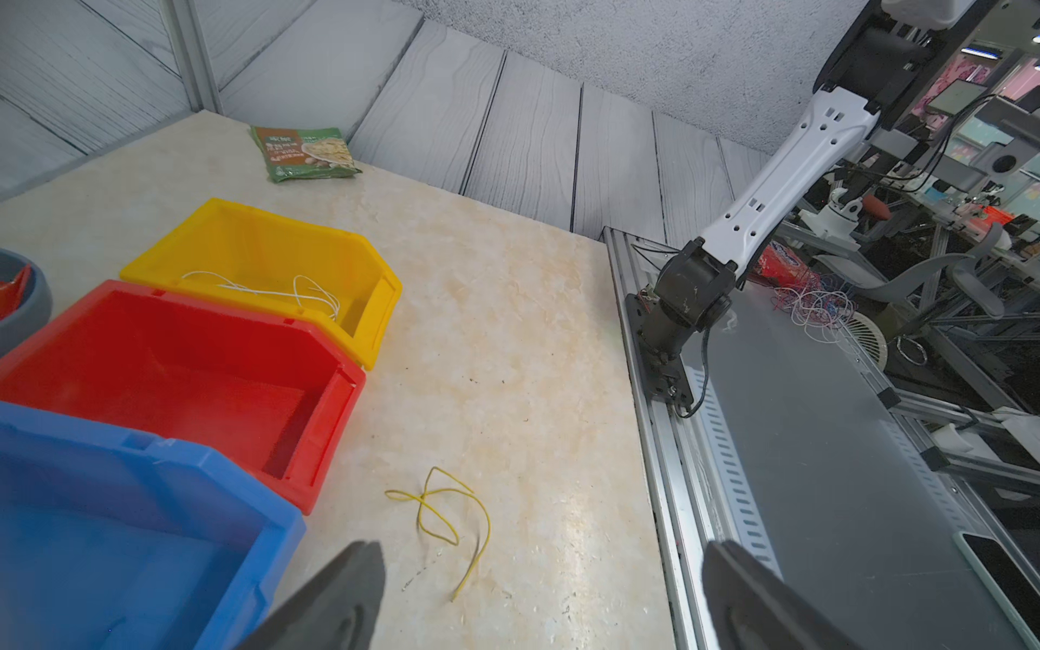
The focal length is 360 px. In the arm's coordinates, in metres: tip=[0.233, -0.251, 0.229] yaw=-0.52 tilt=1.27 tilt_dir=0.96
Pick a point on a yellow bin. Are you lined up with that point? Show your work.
Yellow bin: pixel (253, 216)
Spot straight below the gripper: below the image
Offset right in the image ≈ -0.238 m
Offset up in the image ≈ 0.295 m
Image right, in the arm's axes = (cos(yaw), sin(yaw)) = (cos(-0.52), sin(-0.52)) = (0.868, -0.497)
Image up, in the arm's axes = (-sin(yaw), cos(yaw)) = (0.497, 0.868)
Move = offset right * image right + offset up * image up = -0.238 * (0.868, -0.497) + 0.295 * (0.497, 0.868) = (-0.060, 0.374) m
Goal = tip + move = (0.233, -0.251) + (-0.060, 0.374) = (0.173, 0.123) m
Length of the move = sqrt((-0.060)^2 + 0.374^2) = 0.379 m
Lined up (within 0.02 m)? 0.379 >= 0.02, so no
